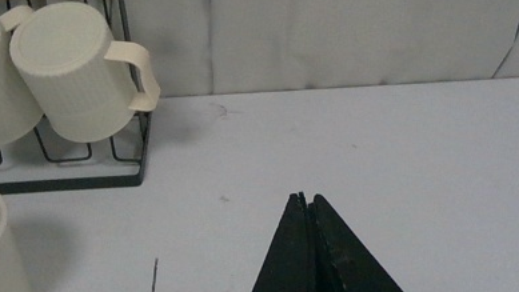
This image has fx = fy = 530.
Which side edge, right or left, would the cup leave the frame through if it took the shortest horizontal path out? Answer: left
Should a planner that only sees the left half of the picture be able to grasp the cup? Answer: yes
